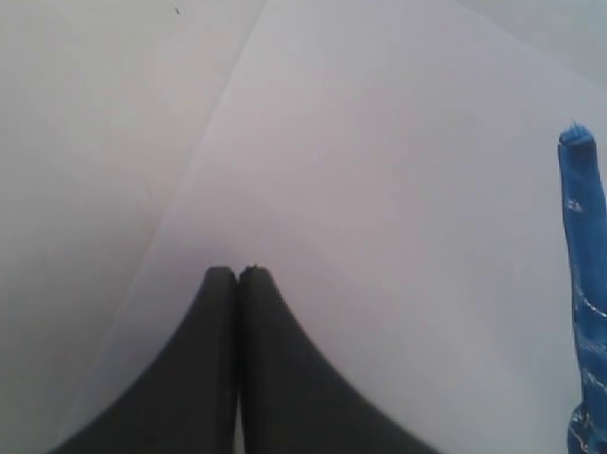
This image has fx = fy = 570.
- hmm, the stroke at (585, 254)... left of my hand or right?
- Should be right.
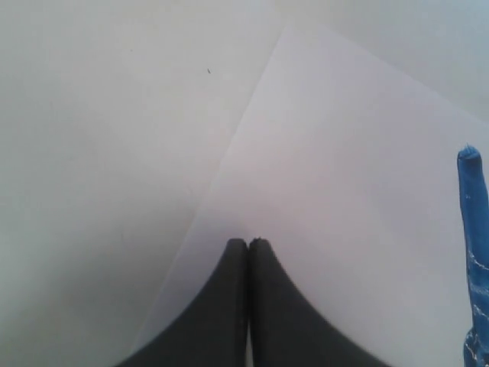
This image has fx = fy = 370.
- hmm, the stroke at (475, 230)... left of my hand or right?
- Should be right.
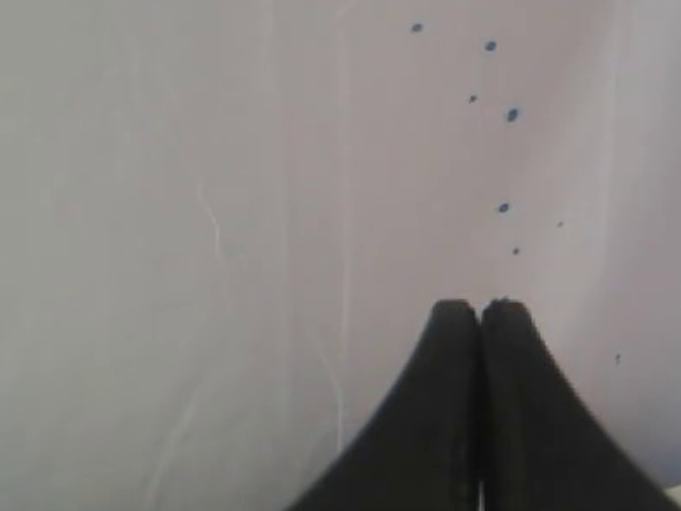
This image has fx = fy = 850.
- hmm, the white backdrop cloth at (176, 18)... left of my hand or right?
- Should be left.
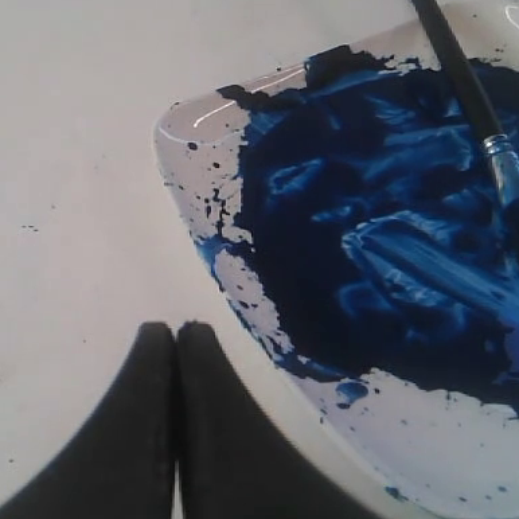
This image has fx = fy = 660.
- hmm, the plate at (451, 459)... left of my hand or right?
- Should be right.
